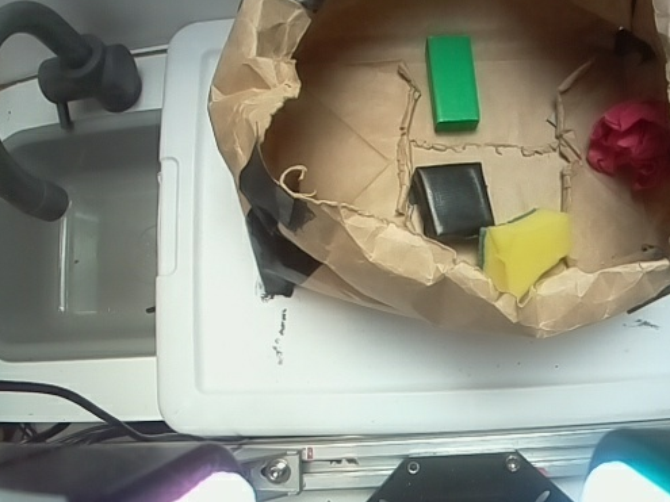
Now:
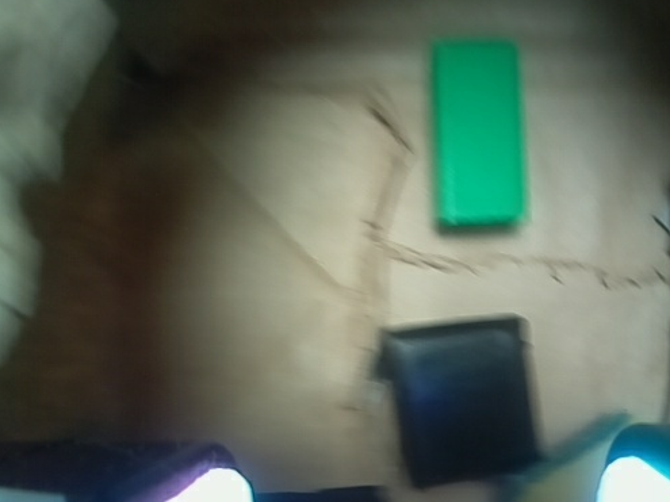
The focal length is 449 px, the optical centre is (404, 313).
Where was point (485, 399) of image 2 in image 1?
[462, 199]
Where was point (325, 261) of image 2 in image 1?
[379, 148]
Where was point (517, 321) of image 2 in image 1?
[476, 163]
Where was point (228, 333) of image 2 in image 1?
[332, 185]
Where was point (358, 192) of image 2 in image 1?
[394, 114]
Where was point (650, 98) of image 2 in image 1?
[541, 59]
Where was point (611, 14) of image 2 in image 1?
[517, 18]
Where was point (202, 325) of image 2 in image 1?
[318, 182]
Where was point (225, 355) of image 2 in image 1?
[331, 196]
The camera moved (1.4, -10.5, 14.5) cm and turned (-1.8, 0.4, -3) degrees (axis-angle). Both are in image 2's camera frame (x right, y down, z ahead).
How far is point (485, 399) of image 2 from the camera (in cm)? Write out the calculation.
Same point in image 1: (462, 199)
Lens distortion: small
With the camera's turn undone = (462, 199) rotated by (1.8, -0.4, 3) degrees = (466, 187)
Shift in y = 187 - 399 = -212 px
Pixels from centre = 187 - 313 = -126 px
Depth = (focal length * move down - pixels from centre * move ahead) / shift = (449 * (-10.5) - (-126) * 14.5) / (-212) = (-4714.5 - (-1827)) / (-212) = -2887.5 / (-212) = 13.6 cm
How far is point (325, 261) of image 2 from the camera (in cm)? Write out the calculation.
Same point in image 1: (379, 148)
Lens distortion: small
With the camera's turn undone = (379, 148) rotated by (1.8, -0.4, 3) degrees = (385, 131)
Shift in y = 131 - 261 = -130 px
Pixels from centre = 131 - 313 = -182 px
Depth = (focal length * move down - pixels from centre * move ahead) / shift = (449 * (-10.5) - (-182) * 14.5) / (-130) = (-4714.5 - (-2639)) / (-130) = -2075.5 / (-130) = 16.0 cm
